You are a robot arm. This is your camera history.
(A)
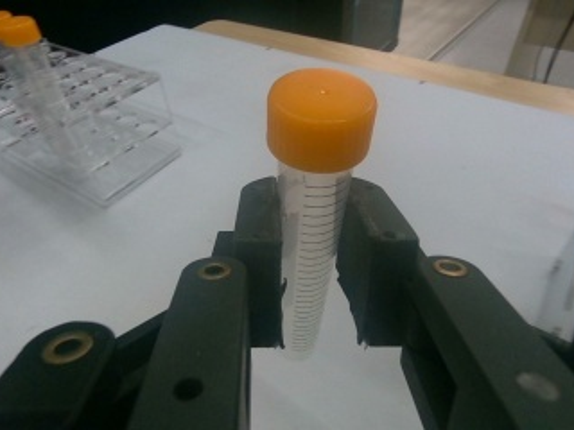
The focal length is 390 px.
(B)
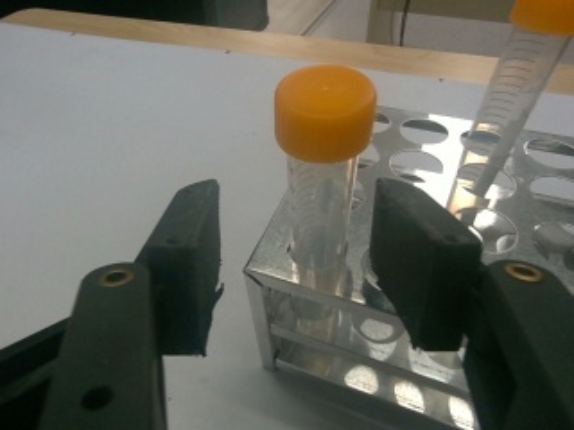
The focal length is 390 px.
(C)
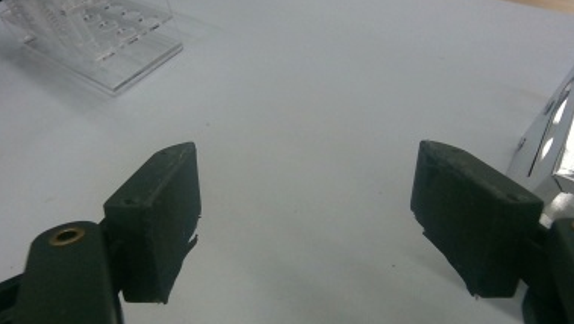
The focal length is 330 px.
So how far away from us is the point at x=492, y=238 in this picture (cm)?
7.2
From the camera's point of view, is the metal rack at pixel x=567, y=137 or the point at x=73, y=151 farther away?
point at x=73, y=151
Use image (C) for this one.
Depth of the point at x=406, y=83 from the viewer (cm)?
25.6
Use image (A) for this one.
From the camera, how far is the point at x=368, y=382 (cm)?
18.6
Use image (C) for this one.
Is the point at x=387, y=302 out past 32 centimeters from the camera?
no
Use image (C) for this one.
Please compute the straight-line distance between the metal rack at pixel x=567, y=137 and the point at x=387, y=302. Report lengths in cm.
10.1
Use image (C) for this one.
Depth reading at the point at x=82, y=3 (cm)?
22.3
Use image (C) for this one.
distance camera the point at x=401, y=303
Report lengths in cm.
15.6
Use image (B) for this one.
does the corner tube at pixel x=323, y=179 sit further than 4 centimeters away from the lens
yes
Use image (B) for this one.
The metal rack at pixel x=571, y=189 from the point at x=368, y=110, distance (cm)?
10.0
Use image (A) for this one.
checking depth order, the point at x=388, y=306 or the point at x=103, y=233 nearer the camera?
point at x=388, y=306
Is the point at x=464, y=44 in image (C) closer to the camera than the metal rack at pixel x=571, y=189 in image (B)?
no
